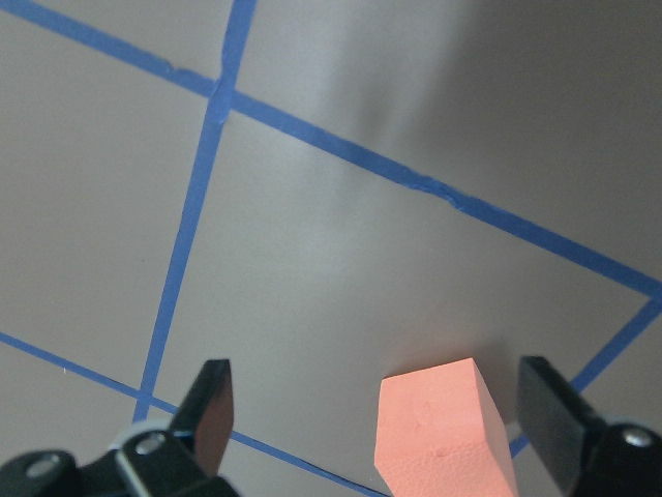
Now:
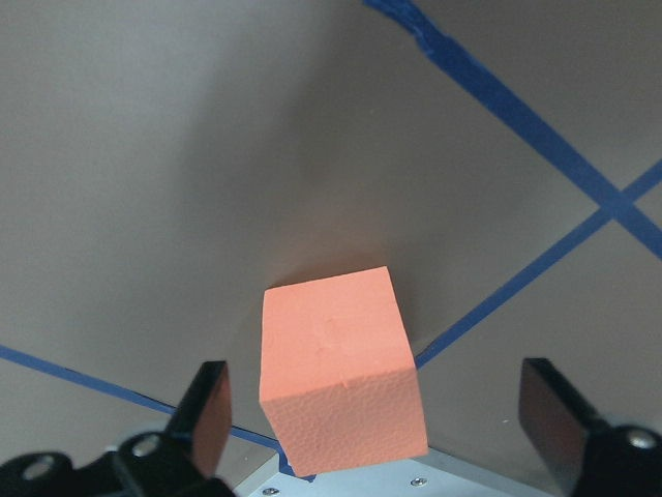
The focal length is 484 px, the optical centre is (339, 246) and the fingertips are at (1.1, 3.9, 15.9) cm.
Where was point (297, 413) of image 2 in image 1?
[403, 475]
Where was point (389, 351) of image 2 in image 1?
[467, 428]
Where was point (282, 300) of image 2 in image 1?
[393, 387]
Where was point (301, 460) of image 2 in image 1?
out of view
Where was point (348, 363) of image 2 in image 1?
[436, 437]
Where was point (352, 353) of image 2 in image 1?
[441, 429]
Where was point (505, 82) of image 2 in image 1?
[525, 217]
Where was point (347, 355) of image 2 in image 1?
[436, 430]
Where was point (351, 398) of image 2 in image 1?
[441, 464]
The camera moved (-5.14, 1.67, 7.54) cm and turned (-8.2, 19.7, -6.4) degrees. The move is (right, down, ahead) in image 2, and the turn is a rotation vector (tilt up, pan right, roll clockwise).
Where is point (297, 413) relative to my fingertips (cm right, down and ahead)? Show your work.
Match in image 1: (403, 475)
Lens distortion: small
With the camera's turn undone = (403, 475) rotated by (8.2, -19.7, 6.4) degrees = (214, 395)
Disparity in x = 214 - 297 = -83 px
Pixels from centre = 214 - 339 = -125 px
Depth = (focal length * move right - pixels from centre * move ahead) / disparity = (484 * (-5.14) - (-125) * 7.54) / (-83) = (-2487.76 - (-942.5)) / (-83) = -1545.26 / (-83) = 18.6 cm
Right of the camera = (x - centre x) * depth / focal length = (297 - 339) * 18.6 / 484 = -1.6 cm
Down from the camera = (y - centre y) * depth / focal length = (413 - 246) * 18.6 / 484 = 6.4 cm
Offset = (right, down, depth) - fingertips = (-1.6, 6.4, 18.6) - (1.1, 3.9, 15.9) = (-2.7, 2.5, 2.7) cm
Would closing now pinch that exact spot? no
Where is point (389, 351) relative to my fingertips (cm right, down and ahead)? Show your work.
Match in image 1: (467, 428)
Lens distortion: small
With the camera's turn undone = (467, 428) rotated by (8.2, -19.7, 6.4) degrees = (280, 352)
Disparity in x = 280 - 389 = -109 px
Pixels from centre = 280 - 339 = -59 px
Depth = (focal length * move right - pixels from centre * move ahead) / disparity = (484 * (-5.14) - (-59) * 7.54) / (-109) = (-2487.76 - (-444.86)) / (-109) = -2042.9 / (-109) = 18.7 cm
Right of the camera = (x - centre x) * depth / focal length = (389 - 339) * 18.7 / 484 = 1.9 cm
Down from the camera = (y - centre y) * depth / focal length = (351 - 246) * 18.7 / 484 = 4.1 cm
Offset = (right, down, depth) - fingertips = (1.9, 4.1, 18.7) - (1.1, 3.9, 15.9) = (0.8, 0.2, 2.8) cm
Would closing now pinch that exact spot? no
